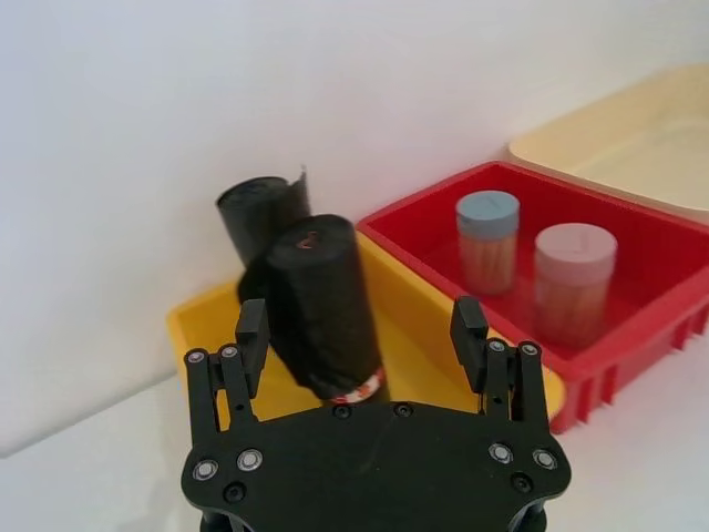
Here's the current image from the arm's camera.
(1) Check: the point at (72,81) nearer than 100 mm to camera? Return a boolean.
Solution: false
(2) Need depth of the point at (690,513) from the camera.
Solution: about 242 mm
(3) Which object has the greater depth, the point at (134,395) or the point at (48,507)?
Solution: the point at (134,395)
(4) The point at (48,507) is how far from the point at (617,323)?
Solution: about 447 mm
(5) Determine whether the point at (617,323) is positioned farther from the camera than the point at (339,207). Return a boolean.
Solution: false
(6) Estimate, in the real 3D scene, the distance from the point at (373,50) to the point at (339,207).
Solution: about 146 mm
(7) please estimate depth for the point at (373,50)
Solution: about 387 mm
